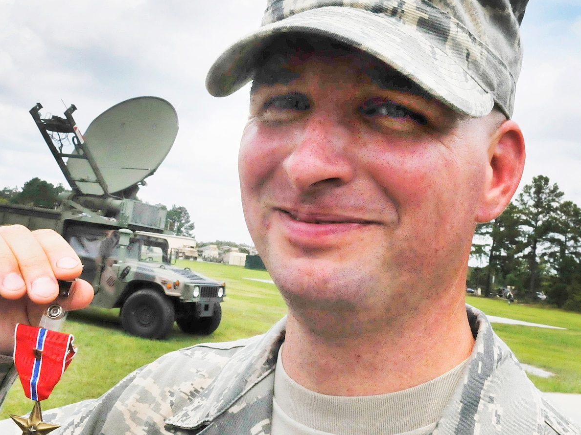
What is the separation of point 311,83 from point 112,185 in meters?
9.27

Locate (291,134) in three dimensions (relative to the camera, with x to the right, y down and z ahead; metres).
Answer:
(0.00, -0.14, 1.11)

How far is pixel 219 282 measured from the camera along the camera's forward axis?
9.88 meters

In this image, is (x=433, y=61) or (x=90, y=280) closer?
(x=433, y=61)

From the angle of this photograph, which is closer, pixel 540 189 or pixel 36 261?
pixel 36 261

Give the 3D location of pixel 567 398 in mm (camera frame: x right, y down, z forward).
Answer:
(3514, 2293, 8029)

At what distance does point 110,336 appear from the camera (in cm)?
900

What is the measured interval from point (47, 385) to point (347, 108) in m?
0.66

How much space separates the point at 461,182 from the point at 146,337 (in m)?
8.44

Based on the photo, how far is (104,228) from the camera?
384 inches

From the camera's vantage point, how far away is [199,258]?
72.7ft

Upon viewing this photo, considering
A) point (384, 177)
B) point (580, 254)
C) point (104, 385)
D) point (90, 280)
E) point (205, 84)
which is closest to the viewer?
point (384, 177)

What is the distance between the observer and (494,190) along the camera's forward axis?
1211 mm

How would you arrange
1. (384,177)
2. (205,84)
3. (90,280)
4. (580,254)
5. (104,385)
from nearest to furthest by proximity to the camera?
(384,177), (205,84), (104,385), (90,280), (580,254)

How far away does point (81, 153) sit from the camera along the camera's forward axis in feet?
32.5

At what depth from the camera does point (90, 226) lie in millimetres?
9787

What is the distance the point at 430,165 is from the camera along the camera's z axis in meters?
1.04

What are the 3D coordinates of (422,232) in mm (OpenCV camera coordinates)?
(217, 25, 1043)

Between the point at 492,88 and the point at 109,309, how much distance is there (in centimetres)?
995

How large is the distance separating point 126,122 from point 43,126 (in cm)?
127

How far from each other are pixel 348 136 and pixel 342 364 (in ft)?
1.35

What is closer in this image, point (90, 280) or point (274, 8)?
point (274, 8)

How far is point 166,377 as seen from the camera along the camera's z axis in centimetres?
146
